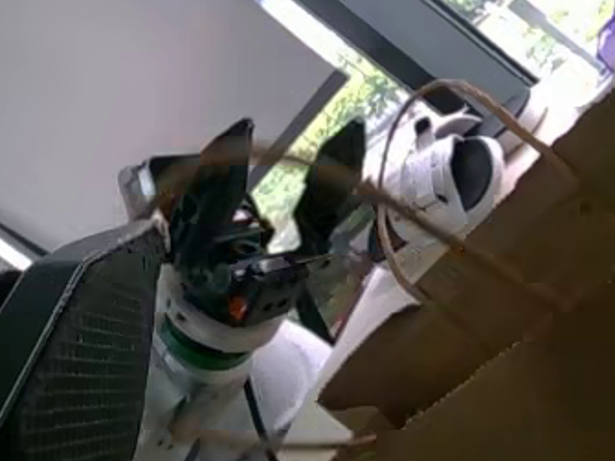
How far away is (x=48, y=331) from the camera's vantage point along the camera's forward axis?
0.071m

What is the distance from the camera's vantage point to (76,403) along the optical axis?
7.5 cm

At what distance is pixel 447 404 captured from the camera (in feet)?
0.633

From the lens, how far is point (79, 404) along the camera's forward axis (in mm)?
76

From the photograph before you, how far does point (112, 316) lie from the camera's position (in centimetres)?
8.7

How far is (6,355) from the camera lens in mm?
69

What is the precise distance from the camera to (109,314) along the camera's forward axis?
0.086 meters
